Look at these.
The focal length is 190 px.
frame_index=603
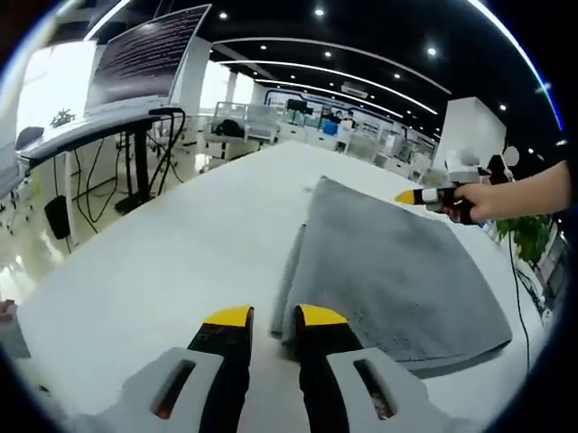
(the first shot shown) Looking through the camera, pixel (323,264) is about 185 millimeters away.
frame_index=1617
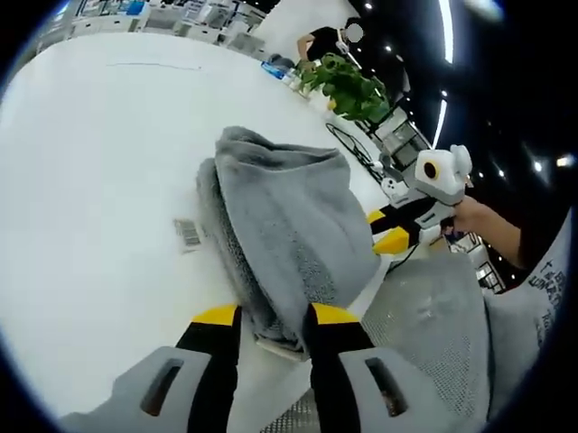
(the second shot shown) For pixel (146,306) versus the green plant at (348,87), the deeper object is the green plant at (348,87).
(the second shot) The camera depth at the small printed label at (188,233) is 133 millimeters.
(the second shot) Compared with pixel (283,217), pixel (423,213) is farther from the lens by 85 millimeters.
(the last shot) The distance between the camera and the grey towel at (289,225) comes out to 138 millimeters.
